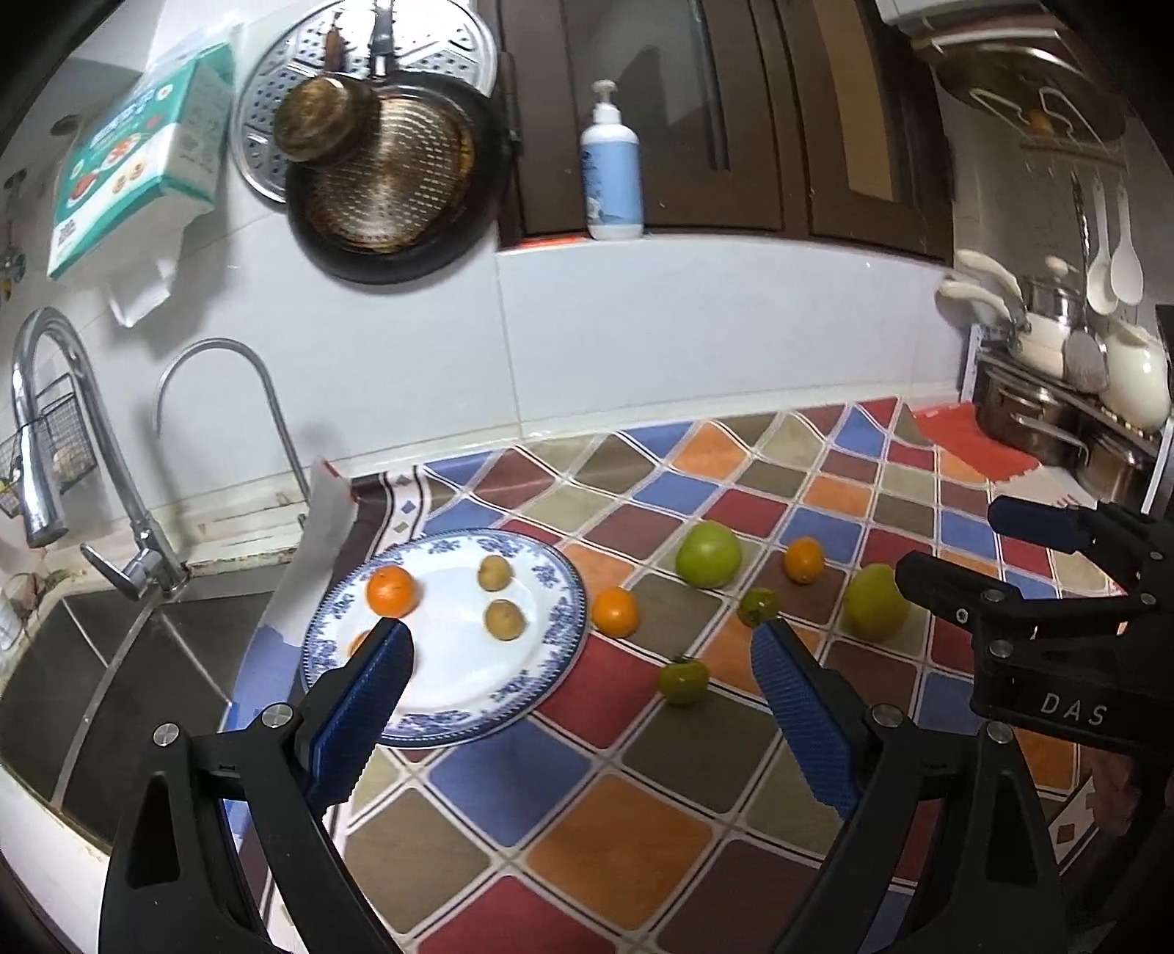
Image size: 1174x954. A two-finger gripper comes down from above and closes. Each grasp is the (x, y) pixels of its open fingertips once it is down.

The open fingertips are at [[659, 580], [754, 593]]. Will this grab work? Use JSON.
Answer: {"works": false, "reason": "slips"}

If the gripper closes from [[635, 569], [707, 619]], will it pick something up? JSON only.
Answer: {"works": false, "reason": "misses"}

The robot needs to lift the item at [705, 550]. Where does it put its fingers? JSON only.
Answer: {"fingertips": [[663, 564], [754, 572]]}

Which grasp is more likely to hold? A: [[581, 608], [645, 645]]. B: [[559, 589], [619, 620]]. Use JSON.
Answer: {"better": "A", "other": "finger_hits_object"}

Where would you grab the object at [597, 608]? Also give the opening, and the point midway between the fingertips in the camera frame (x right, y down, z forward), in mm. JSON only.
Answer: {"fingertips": [[588, 655], [638, 591]], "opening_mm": 68, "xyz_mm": [23, 84, 300]}

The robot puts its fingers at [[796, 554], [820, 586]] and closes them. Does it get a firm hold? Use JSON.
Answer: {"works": true}

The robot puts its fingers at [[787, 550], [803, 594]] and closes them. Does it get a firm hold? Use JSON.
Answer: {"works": true}

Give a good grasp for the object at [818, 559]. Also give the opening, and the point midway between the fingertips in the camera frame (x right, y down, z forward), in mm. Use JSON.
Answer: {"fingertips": [[770, 563], [834, 578]], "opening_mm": 53, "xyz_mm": [171, 56, 317]}

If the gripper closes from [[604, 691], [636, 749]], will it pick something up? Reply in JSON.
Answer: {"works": false, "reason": "misses"}

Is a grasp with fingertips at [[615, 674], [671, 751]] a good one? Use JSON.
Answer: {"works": false, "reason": "misses"}

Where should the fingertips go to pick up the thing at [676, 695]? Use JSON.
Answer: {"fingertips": [[672, 650], [693, 732]]}

